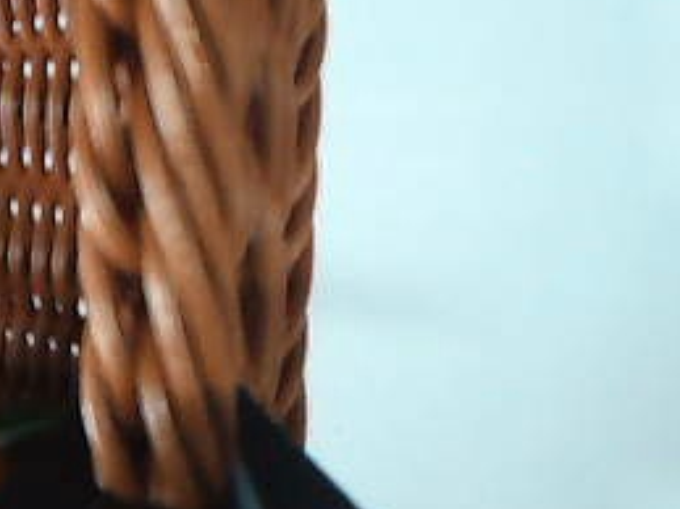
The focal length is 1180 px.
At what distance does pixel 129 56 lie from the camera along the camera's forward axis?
103 millimetres

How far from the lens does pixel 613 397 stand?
0.315 m

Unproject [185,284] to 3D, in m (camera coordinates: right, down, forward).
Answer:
(-0.014, 0.003, 0.103)

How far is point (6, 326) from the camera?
0.197 metres

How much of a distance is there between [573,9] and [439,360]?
0.351 feet

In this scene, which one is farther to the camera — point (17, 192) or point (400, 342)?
point (400, 342)

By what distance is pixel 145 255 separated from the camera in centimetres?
10.4

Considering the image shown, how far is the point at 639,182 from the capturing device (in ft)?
1.067

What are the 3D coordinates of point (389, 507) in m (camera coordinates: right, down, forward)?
(0.013, 0.069, 0.333)

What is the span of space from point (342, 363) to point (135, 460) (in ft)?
0.802

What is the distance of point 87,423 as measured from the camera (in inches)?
4.20

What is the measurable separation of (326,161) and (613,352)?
10.4 cm

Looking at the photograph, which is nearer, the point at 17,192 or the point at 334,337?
the point at 17,192

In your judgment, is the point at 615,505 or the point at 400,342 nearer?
the point at 615,505

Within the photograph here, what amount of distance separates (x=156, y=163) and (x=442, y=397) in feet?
0.789

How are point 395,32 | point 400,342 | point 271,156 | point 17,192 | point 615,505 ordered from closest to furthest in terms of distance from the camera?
point 271,156 → point 17,192 → point 615,505 → point 400,342 → point 395,32

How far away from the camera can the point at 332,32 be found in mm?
381

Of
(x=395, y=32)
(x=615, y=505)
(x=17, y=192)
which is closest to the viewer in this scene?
(x=17, y=192)

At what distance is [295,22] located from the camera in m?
0.132

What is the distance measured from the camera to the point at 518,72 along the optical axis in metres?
0.349

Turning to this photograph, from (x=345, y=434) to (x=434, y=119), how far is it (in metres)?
0.096

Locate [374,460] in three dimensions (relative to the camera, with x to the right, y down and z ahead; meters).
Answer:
(0.009, 0.057, 0.338)

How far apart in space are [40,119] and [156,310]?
10.0cm
